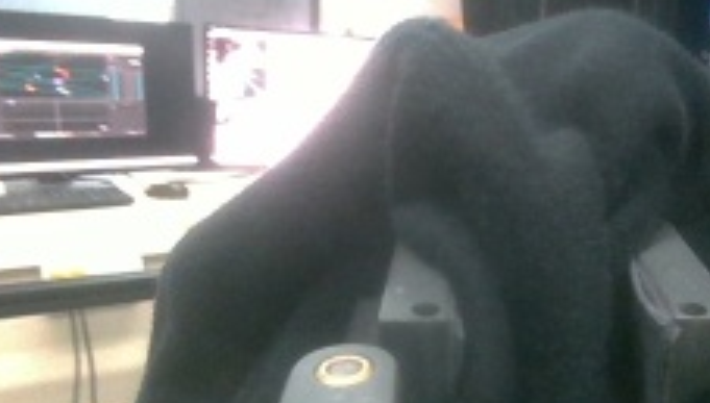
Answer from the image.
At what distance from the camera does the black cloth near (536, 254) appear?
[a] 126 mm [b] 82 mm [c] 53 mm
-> [b]
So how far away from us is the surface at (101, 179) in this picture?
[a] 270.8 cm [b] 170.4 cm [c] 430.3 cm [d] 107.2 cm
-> [b]
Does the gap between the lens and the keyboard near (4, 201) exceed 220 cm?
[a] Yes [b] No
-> [b]
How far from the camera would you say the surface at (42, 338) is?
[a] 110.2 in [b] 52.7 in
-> [b]
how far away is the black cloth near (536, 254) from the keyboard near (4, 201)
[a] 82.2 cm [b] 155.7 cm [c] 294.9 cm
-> [b]
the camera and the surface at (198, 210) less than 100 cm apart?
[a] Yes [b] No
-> [b]
